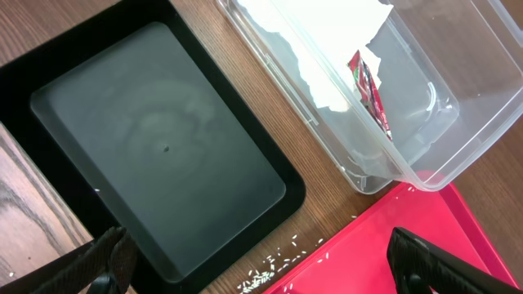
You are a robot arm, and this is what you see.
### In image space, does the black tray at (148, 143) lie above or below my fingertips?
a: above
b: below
a

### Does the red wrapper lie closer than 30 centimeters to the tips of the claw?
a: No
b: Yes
b

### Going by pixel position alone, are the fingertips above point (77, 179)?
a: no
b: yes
a

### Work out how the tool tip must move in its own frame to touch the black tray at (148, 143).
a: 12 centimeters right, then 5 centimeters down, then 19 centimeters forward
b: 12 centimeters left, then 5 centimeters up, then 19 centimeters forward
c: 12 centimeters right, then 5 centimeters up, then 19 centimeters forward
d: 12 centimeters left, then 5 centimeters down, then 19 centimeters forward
d

